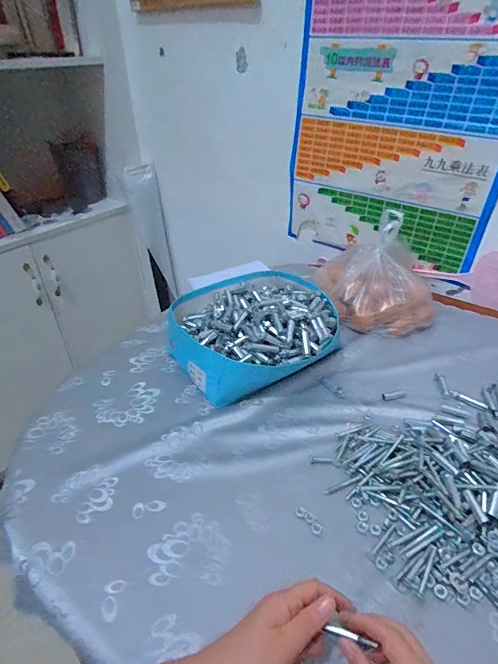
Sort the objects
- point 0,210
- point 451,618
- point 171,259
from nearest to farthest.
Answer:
point 451,618, point 0,210, point 171,259

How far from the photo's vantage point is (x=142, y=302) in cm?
146.8

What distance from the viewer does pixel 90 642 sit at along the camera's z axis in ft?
1.278

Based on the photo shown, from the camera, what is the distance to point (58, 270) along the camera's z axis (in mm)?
1225

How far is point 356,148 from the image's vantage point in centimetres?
87.3

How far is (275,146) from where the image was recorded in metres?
1.392

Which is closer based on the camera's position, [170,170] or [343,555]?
[343,555]

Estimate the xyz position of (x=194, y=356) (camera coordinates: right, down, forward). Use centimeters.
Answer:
(-9.1, 4.1, 66.0)

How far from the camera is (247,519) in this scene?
485mm

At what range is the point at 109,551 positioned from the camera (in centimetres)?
45.6

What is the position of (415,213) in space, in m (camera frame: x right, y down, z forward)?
(0.364, -0.259, 0.861)

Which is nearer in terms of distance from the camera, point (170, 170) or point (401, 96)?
point (401, 96)

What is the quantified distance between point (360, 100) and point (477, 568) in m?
0.841

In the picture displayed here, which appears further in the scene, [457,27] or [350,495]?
[457,27]

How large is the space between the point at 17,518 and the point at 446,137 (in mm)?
947

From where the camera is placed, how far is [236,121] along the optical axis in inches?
52.00

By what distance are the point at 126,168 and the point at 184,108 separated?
10.24 inches

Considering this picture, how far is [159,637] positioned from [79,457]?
259 mm

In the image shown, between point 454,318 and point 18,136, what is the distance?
1295 mm

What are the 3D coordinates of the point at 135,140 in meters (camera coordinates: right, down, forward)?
(-0.359, -0.607, 1.249)

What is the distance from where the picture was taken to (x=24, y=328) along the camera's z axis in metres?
1.251

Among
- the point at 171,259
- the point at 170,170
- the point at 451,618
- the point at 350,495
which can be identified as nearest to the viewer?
the point at 451,618

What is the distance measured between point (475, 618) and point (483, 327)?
0.574 metres
